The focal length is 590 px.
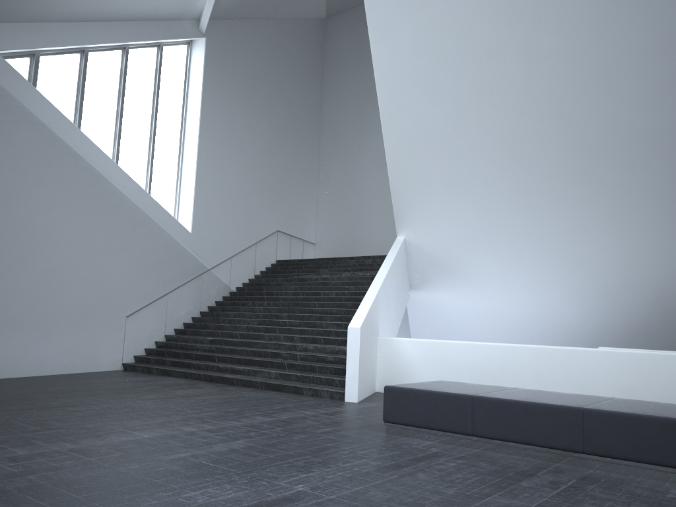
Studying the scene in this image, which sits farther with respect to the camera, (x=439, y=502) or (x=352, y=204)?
(x=352, y=204)

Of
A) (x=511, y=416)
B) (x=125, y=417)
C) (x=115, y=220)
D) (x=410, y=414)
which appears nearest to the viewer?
(x=511, y=416)

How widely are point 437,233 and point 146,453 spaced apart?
10534 mm

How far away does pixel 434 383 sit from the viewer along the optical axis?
7.61 m

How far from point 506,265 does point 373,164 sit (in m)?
10.3

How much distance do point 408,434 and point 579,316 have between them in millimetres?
8528

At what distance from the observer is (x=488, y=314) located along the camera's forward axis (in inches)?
629

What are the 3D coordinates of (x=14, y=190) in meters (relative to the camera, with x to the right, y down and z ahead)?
(-6.26, -1.22, 11.34)

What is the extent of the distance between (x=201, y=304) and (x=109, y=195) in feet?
15.1

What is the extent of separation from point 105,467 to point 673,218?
9992 mm

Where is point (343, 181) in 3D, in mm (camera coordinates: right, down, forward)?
(231, -2974, 24082)

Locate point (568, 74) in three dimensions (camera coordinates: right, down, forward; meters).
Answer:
(3.83, -2.96, 9.71)

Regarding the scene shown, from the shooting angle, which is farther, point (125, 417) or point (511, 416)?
point (125, 417)

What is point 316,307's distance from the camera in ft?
50.2

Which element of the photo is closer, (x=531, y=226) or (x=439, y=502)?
(x=439, y=502)

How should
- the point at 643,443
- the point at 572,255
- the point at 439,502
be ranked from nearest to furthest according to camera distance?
the point at 439,502 → the point at 643,443 → the point at 572,255

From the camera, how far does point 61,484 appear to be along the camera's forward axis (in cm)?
433

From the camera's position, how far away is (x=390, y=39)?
37.3ft

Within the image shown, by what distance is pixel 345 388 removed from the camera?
9.93 meters

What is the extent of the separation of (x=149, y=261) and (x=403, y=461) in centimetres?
1098

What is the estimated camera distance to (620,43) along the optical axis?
29.1 ft

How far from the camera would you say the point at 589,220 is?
11615 mm

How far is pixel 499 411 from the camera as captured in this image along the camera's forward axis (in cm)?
622
